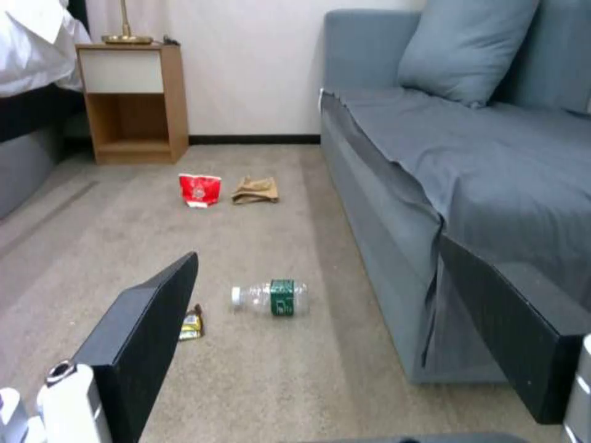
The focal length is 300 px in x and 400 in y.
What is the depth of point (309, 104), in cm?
184.4
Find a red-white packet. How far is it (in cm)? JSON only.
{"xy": [200, 189], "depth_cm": 118.3}
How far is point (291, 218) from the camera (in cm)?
110.2
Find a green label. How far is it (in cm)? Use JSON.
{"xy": [282, 288], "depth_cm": 69.1}
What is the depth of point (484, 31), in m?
1.041
